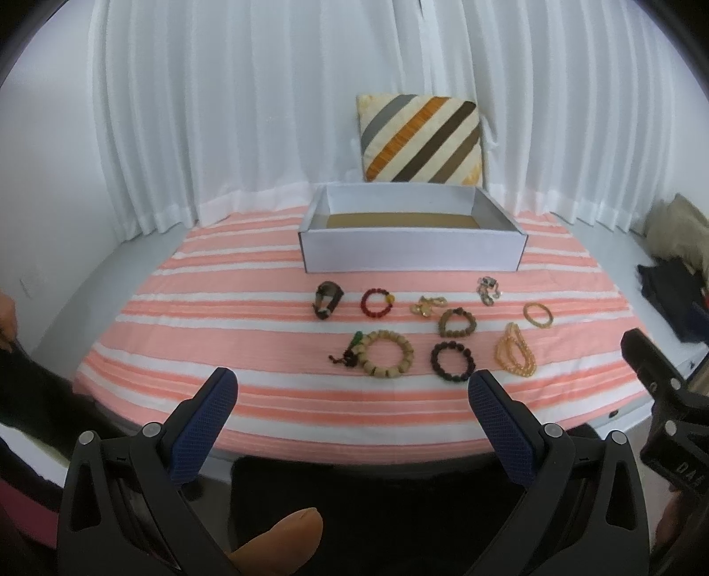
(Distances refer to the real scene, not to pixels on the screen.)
As the crow flies, the point at (403, 117) to the point at (578, 228) is 76.9cm.
In camera coordinates, the point at (578, 228) has a depth of 75.7cm.
The z-distance from the camera to the point at (450, 89) is 65.2cm.
Along the camera's viewing axis, the point at (312, 366) is 39.7cm out.
The distance between the lens and the point at (487, 85) is 57.6cm.
